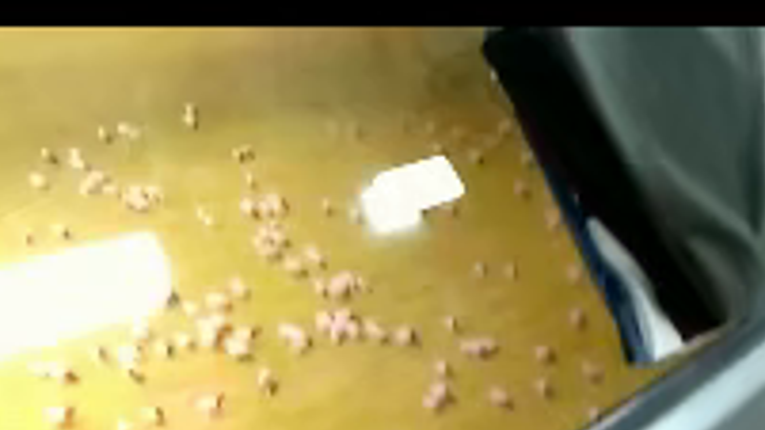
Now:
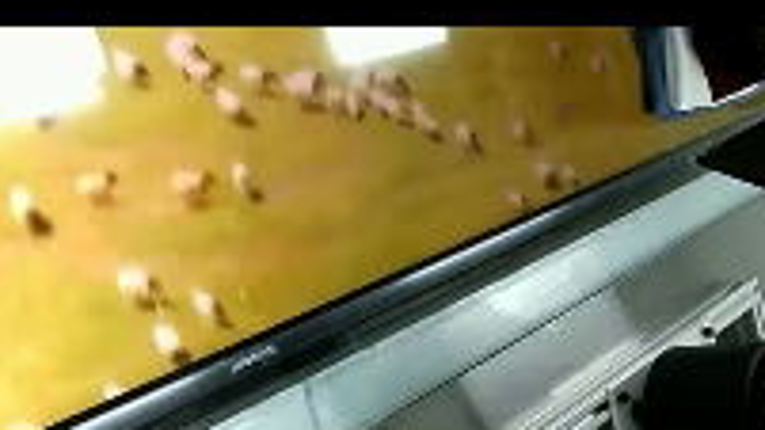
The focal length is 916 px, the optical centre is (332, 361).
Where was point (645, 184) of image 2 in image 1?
[638, 414]
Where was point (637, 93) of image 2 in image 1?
[620, 340]
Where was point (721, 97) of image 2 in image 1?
[690, 338]
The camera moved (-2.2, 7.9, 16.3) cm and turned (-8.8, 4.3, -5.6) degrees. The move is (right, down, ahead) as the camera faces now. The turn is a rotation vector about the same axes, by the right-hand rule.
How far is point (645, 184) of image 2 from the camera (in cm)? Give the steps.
Same point in image 1: (638, 414)
Lens distortion: small
Corrected for the turn = (638, 414) rotated by (8.8, -4.3, 5.6) degrees = (564, 299)
Shift in y = 299 − 184 = 115 px
Pixels from centre = 299 − 361 = -62 px
Depth = (focal length × move down − pixels from centre × move ahead) ÷ shift = (916 × 7.9 − (-62) × 16.3) ÷ 115 = (7236.4 − (-1010.6)) ÷ 115 = 8247 ÷ 115 = 71.7 cm
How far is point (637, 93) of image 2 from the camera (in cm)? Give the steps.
Same point in image 1: (620, 340)
Lens distortion: small
Corrected for the turn = (620, 340) rotated by (8.8, -4.3, 5.6) degrees = (557, 225)
Shift in y = 225 − 93 = 132 px
Pixels from centre = 225 − 361 = -136 px
Depth = (focal length × move down − pixels from centre × move ahead) ÷ shift = (916 × 7.9 − (-136) × 16.3) ÷ 132 = (7236.4 − (-2216.8)) ÷ 132 = 9453.2 ÷ 132 = 71.6 cm
